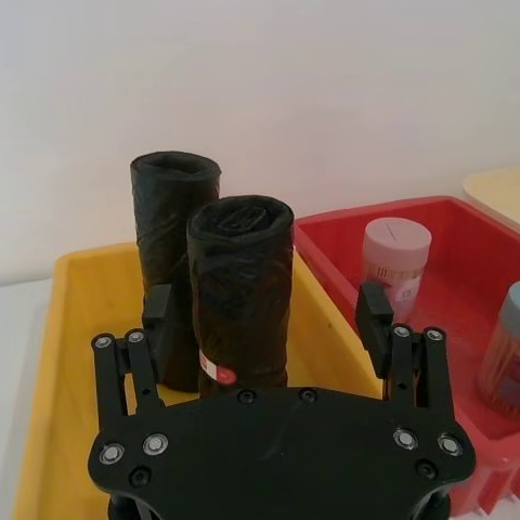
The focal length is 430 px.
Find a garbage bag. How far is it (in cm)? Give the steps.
Pixel: (238, 235)
Endpoints: (193, 295), (289, 295)
Apparent size = 289 - 193 = 96 px
True size ≈ 4.3 cm
Distance = focal length × true size / apparent size = 430 × 4.3 / 96 = 19.3 cm
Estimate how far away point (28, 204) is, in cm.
39.7
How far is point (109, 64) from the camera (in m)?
0.347
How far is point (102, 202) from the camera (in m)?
0.418
